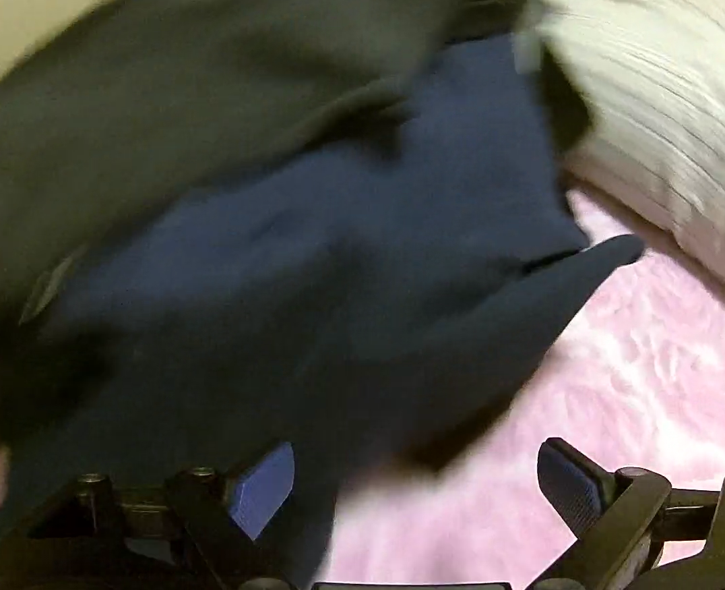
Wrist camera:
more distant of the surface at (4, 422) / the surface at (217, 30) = surface at (217, 30)
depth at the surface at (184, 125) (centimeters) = 21.5
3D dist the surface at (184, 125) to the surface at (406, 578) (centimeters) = 23.3
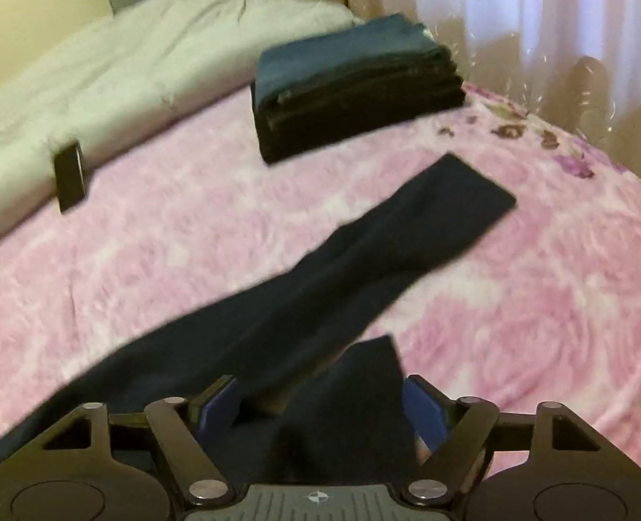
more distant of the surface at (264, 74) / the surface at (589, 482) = surface at (264, 74)
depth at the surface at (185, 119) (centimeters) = 77.3
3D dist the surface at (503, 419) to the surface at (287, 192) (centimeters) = 47.0
